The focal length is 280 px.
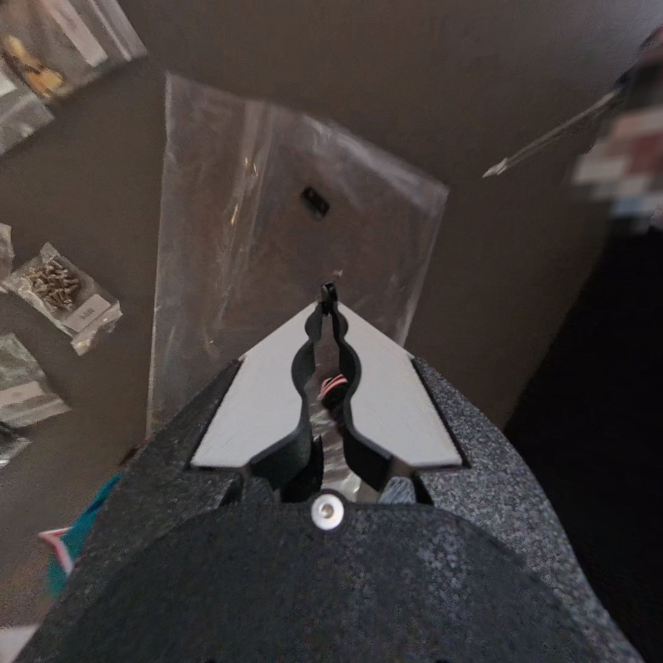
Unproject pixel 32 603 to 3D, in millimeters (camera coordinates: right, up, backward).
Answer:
(-260, -237, -242)

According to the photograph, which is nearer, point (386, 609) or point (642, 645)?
point (386, 609)

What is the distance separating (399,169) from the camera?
0.175 metres

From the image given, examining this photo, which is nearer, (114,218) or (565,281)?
(114,218)

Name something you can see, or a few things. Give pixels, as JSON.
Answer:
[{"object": "clear plastic bag", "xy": [251, 222]}]

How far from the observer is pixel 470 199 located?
0.187 metres

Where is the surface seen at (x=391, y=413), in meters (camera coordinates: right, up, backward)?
(0.016, -0.022, -0.076)

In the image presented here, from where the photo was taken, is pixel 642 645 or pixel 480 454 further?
pixel 642 645

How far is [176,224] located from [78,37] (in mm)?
91

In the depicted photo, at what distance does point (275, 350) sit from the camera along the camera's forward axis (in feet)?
0.324

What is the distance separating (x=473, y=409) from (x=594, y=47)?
0.800 feet

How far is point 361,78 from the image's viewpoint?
0.159m

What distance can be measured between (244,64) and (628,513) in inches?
13.72

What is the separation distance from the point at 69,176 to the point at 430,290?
0.232 meters

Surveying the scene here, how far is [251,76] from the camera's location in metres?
0.153

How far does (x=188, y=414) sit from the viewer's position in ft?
0.246

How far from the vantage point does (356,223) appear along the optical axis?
18.3cm

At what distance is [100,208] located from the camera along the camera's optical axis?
163 mm
